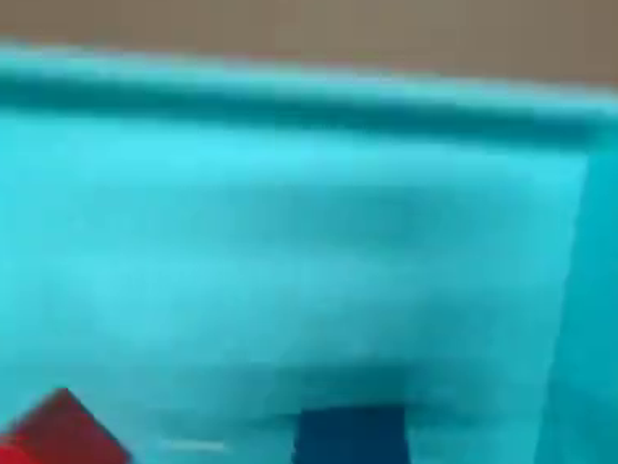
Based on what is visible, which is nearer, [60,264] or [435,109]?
[435,109]

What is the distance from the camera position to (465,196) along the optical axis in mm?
267

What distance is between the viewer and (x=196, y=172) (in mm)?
272

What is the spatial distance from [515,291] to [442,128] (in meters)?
0.082

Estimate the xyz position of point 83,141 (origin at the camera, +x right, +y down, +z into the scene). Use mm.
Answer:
(-91, -36, 272)

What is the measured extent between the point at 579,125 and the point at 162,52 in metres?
0.163

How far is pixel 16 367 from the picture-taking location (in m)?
0.297

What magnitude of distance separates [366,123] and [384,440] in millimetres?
135

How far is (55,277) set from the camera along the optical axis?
28.6 centimetres

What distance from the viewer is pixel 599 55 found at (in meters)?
0.252

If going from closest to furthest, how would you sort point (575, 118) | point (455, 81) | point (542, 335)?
point (575, 118), point (455, 81), point (542, 335)

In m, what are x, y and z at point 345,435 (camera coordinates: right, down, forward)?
(0.016, 0.090, 0.270)

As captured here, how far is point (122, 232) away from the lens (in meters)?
0.279

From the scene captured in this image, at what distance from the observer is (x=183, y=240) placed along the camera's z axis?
0.279 meters

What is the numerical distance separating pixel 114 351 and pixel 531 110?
212 millimetres

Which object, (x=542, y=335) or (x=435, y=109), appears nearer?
(x=435, y=109)

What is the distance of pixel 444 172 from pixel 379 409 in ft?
0.374

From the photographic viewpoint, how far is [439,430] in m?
0.291

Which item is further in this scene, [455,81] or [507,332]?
[507,332]

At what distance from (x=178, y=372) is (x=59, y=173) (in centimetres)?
10.0

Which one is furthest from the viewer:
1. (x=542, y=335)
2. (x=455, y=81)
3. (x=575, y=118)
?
(x=542, y=335)

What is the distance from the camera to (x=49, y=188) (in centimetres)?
27.7

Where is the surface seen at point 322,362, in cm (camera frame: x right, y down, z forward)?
(0.7, 6.1, 28.7)
